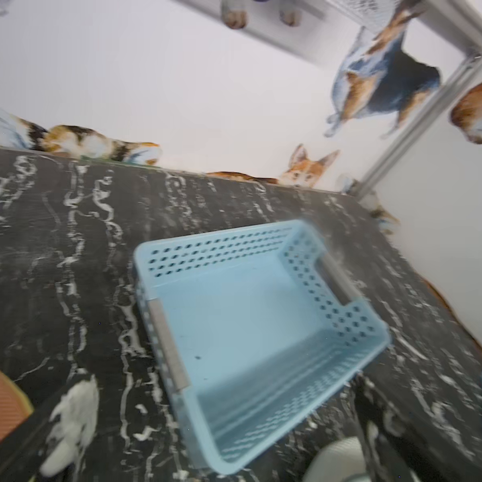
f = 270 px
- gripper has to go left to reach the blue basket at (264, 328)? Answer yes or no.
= no
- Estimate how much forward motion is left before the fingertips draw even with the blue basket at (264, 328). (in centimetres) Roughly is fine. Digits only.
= 23
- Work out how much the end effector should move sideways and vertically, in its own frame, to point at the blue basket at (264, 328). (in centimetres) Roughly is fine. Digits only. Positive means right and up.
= [6, -20]
